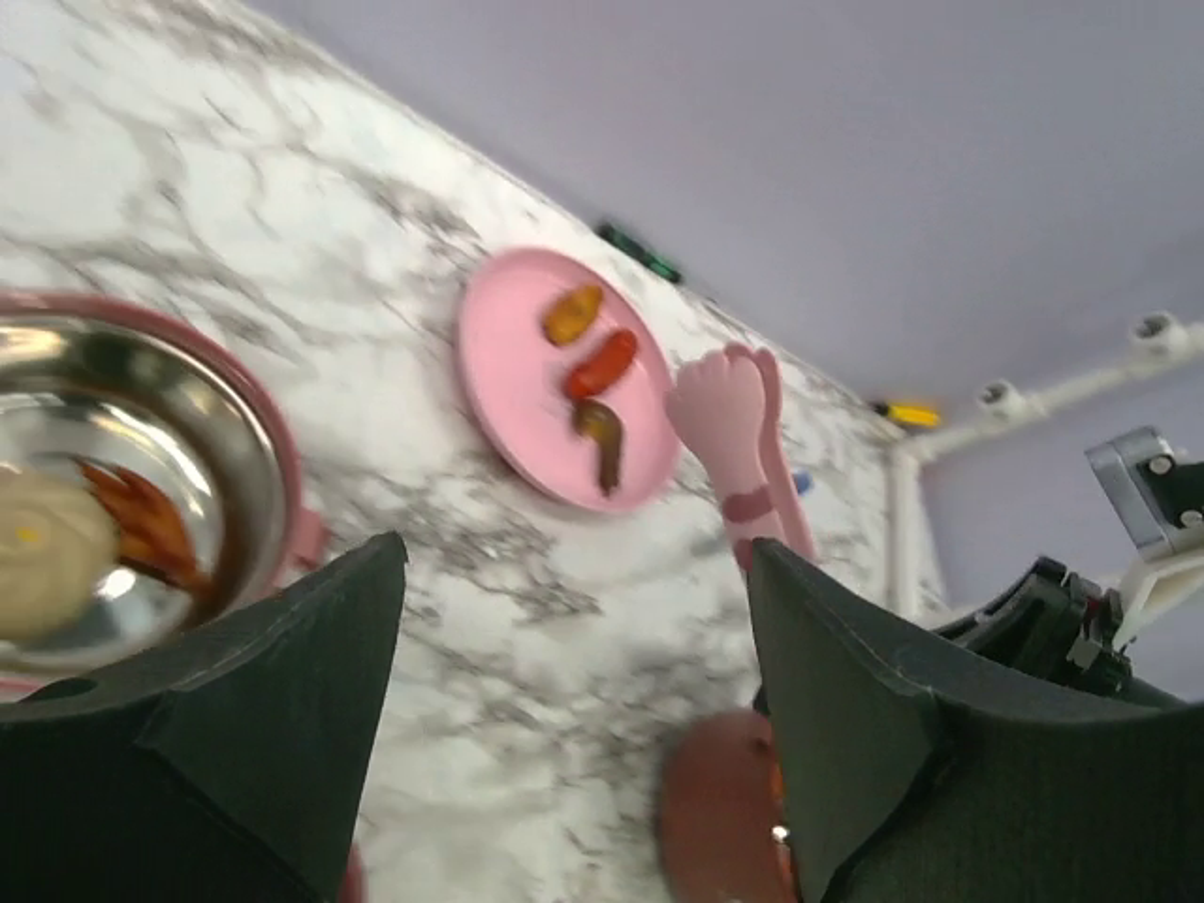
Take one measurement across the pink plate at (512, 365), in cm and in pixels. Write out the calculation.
Real size ~ 19.8 cm
Opposite edges: (482, 267), (653, 496)
Apparent size = sqrt((653 - 482)**2 + (496 - 267)**2) = 286 px
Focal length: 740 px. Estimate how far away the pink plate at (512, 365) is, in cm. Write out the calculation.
Depth = focal length * real size / apparent size = 740 * 19.8 / 286 = 51.2 cm
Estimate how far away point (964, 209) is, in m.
0.639
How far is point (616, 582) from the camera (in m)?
0.506
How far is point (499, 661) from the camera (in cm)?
42.0
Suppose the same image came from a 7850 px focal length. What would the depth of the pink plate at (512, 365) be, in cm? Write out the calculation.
Depth = focal length * real size / apparent size = 7850 * 19.8 / 286 = 543.5 cm
